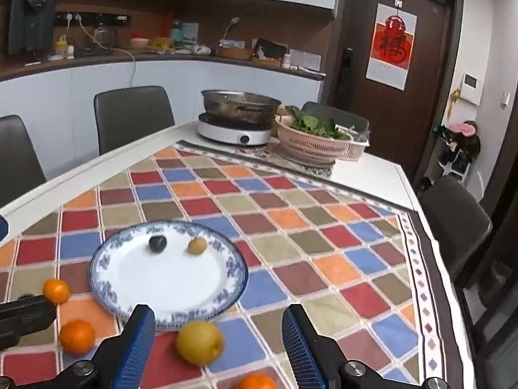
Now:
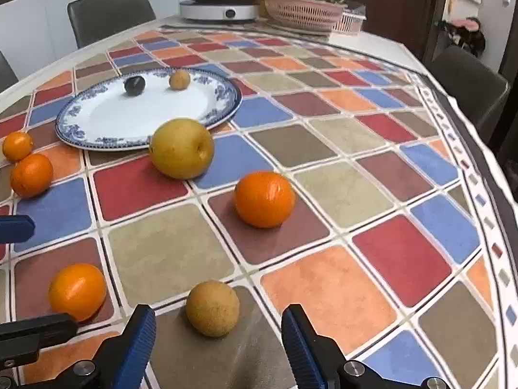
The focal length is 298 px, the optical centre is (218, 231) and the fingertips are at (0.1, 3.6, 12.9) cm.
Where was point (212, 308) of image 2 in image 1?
out of view
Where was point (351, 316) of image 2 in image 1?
out of view
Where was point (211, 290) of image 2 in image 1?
out of view
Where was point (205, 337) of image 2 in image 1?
out of view
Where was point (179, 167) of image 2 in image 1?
[197, 358]
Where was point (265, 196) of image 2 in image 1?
out of view
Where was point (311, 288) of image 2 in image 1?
out of view
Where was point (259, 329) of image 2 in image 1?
out of view
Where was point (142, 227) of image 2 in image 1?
out of view
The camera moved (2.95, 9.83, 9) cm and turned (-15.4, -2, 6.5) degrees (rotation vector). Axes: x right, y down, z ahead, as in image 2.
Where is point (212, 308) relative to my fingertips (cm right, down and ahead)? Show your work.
Match in image 1: out of view, so can't triangulate
Estimated depth ≈ 14.1 cm
Right of the camera ≈ -0.3 cm
Down from the camera ≈ 3.8 cm
From the fingertips = (right, down, depth) − fingertips = (-0.3, 3.8, 14.1) − (0.1, 3.6, 12.9) = (-0.4, 0.2, 1.2) cm
Between the fingers? maybe
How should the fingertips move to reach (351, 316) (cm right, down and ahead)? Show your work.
Match in image 1: out of view, so can't triangulate
Estimated depth ≈ 15.9 cm
Right of the camera ≈ 7.9 cm
Down from the camera ≈ 5.1 cm
From the fingertips = (right, down, depth) − fingertips = (7.9, 5.1, 15.9) − (0.1, 3.6, 12.9) = (7.8, 1.5, 3.0) cm
Between the fingers? no
